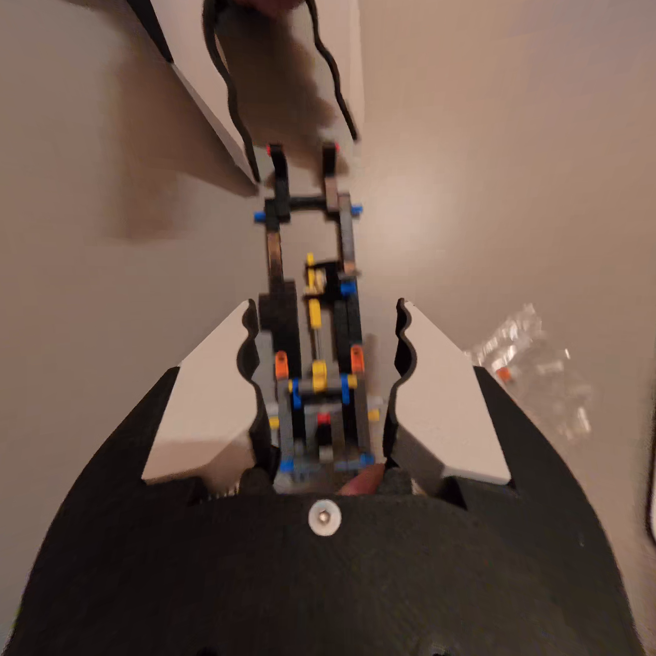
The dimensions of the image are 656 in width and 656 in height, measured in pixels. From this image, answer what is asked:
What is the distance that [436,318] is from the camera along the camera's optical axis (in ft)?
0.615

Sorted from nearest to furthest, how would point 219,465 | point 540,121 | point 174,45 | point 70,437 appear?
point 219,465
point 174,45
point 70,437
point 540,121

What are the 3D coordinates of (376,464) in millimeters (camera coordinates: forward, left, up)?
(174, -31, -87)

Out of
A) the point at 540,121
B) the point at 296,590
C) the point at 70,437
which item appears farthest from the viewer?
the point at 540,121

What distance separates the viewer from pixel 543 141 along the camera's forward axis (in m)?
0.195

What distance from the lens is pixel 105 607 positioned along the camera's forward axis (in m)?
0.040

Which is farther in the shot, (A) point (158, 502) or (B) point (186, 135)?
(B) point (186, 135)

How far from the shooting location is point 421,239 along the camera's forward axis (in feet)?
0.621

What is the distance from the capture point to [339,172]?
0.190 meters

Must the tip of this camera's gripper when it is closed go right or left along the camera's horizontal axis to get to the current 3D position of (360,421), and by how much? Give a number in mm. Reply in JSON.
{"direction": "right", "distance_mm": 20}

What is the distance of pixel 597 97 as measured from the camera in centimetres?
19.8

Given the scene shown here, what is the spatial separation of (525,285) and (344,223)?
0.132 m

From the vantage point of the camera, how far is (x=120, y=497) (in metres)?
0.055

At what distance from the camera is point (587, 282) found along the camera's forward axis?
19.1cm

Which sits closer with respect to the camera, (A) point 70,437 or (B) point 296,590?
(B) point 296,590

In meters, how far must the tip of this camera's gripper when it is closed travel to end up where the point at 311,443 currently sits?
0.089

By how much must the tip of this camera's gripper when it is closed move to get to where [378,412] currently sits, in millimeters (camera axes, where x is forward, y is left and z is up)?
(29, -33, -70)

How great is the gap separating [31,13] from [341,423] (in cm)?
34.6

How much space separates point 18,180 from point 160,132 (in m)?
0.098

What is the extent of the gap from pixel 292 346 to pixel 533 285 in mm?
170

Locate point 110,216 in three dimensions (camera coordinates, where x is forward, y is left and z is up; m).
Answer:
(0.183, 0.145, 0.075)

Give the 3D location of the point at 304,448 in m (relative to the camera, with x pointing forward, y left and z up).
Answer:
(0.172, 0.015, -0.075)

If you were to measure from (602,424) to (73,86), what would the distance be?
425mm

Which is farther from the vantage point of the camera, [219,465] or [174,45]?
[174,45]

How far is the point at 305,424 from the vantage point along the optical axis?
0.567 ft

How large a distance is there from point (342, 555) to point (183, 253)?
19.1cm

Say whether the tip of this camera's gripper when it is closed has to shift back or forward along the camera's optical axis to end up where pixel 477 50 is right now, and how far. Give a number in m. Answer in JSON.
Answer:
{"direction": "forward", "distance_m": 0.044}
